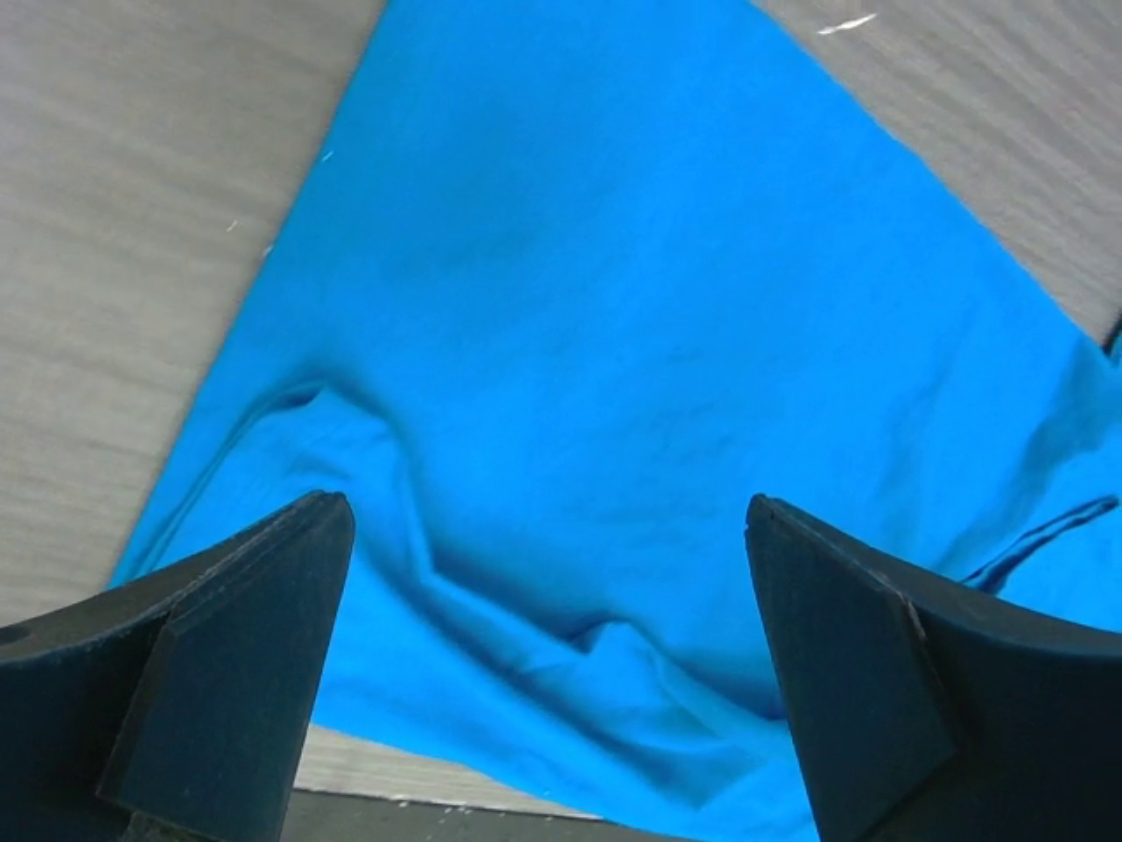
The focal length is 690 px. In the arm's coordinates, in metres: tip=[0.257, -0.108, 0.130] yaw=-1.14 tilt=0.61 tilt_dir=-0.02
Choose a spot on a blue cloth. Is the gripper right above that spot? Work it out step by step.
Blue cloth: pixel (609, 279)
Going straight down, the gripper lands at: (458, 378)
Offset right in the picture ~ 0.057 m
Offset up in the picture ~ 0.033 m
Picture right, in the arm's axes = (cos(yaw), sin(yaw)) = (cos(-1.14), sin(-1.14)) = (0.418, -0.909)
Picture up, in the arm's axes = (-sin(yaw), cos(yaw)) = (0.909, 0.418)
Move = offset right * picture right + offset up * picture up = 0.057 * (0.418, -0.909) + 0.033 * (0.909, 0.418) = (0.054, -0.038) m
New position = tip + move = (0.257, -0.108) + (0.054, -0.038) = (0.311, -0.146) m
Length of the move = sqrt(0.054**2 + (-0.038)**2) = 0.066 m
Lined up (within 0.02 m)? 0.066 >= 0.02, so no
